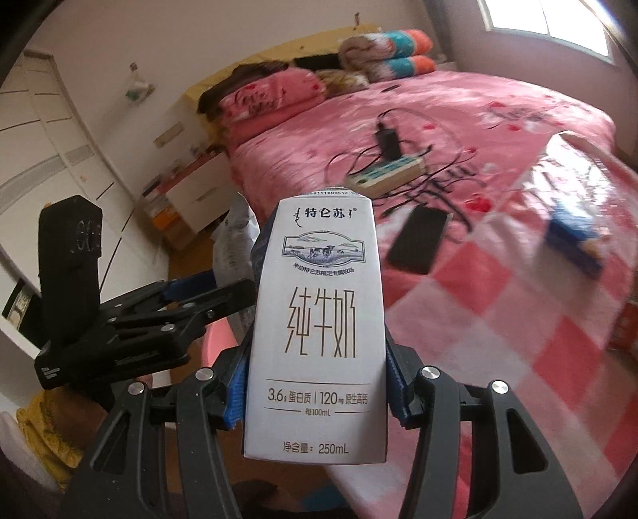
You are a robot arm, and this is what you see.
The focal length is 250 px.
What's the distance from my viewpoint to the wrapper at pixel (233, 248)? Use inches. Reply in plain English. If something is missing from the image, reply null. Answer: Estimated at 7.0 inches.
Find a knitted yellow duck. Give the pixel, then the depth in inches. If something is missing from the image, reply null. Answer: null
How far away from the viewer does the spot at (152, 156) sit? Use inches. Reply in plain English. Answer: Roughly 58.0 inches.
